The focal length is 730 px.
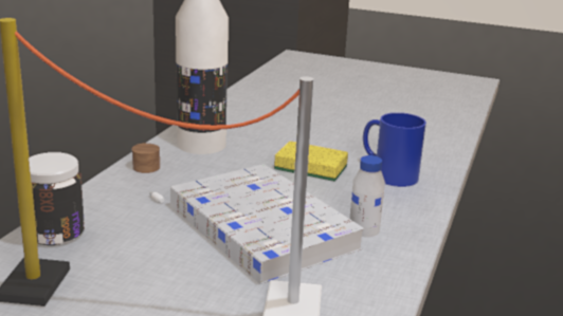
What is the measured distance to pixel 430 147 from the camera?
1.348 m

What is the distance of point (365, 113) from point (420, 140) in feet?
1.139

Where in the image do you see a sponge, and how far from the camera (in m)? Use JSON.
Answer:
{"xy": [319, 161], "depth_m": 1.197}

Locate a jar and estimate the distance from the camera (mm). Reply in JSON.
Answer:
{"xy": [56, 198], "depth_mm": 937}

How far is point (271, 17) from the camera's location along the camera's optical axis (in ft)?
8.059

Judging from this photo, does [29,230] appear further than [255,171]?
No

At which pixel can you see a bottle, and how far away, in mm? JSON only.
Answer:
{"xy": [201, 67], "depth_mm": 1209}

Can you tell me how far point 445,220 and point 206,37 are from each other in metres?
0.478

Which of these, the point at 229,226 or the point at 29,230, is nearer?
the point at 29,230

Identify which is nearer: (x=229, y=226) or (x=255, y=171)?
(x=229, y=226)

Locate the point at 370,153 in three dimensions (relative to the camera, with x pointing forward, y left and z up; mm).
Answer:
(1236, -152, 7)

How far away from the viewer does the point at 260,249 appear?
0.920 metres

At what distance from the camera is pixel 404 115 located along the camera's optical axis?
3.971 ft

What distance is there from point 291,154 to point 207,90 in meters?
0.179

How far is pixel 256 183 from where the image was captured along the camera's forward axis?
3.601ft

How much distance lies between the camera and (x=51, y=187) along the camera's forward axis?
0.930 metres

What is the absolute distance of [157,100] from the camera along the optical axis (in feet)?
8.998

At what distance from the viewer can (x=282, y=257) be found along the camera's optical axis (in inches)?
36.00

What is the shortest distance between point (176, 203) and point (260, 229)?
165mm

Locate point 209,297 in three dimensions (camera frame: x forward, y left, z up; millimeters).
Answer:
(876, 87, -168)

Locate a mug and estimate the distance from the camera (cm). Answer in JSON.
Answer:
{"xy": [398, 147], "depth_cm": 115.9}
